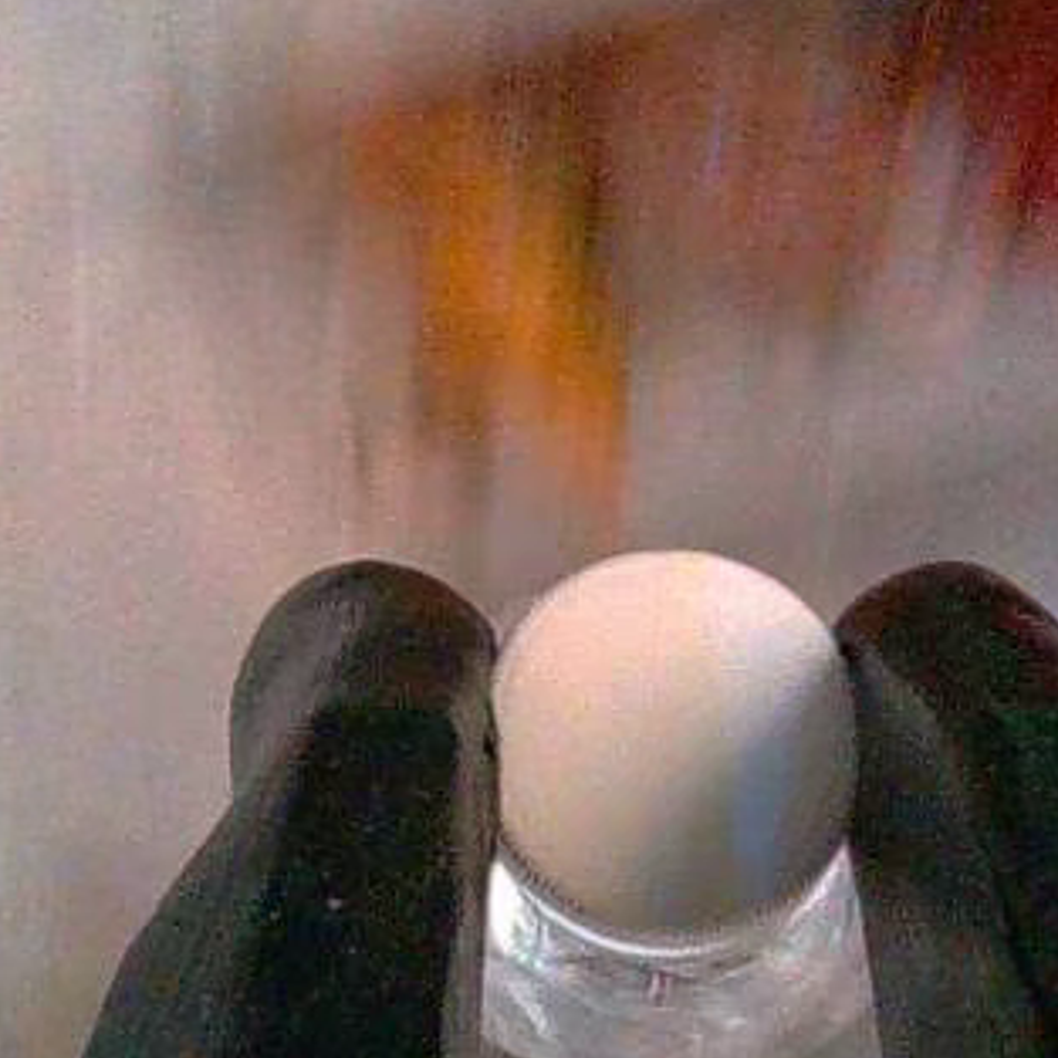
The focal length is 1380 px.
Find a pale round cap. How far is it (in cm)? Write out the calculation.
Pixel: (674, 694)
Edge pixels: (663, 551), (688, 936)
Span in the image = sqrt((688 - 663)^2 + (936 - 551)^2) = 386 px
Real span ≈ 2.7 cm
Depth = focal length * real span / span in the image = 1380 * 2.7 / 386 = 9.7 cm
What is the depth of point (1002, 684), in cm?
8.1
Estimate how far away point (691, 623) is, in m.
0.10
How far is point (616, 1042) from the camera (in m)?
0.11
